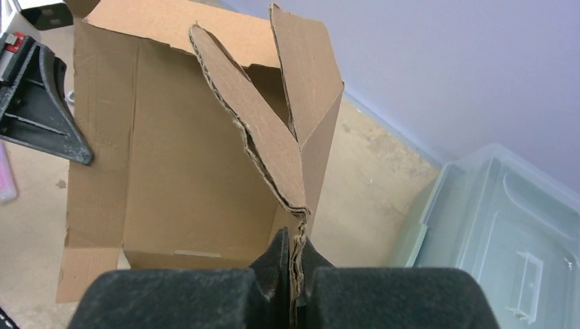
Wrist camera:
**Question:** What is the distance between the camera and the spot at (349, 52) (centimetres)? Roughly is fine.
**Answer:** 68 centimetres.

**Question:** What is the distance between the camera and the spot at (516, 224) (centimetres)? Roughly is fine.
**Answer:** 40 centimetres.

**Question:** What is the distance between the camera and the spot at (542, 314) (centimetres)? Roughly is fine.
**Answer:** 35 centimetres.

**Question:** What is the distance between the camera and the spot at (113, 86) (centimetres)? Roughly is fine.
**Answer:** 32 centimetres.

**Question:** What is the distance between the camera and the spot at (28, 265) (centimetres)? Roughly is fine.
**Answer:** 44 centimetres.

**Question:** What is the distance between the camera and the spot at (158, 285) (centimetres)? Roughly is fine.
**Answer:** 3 centimetres.

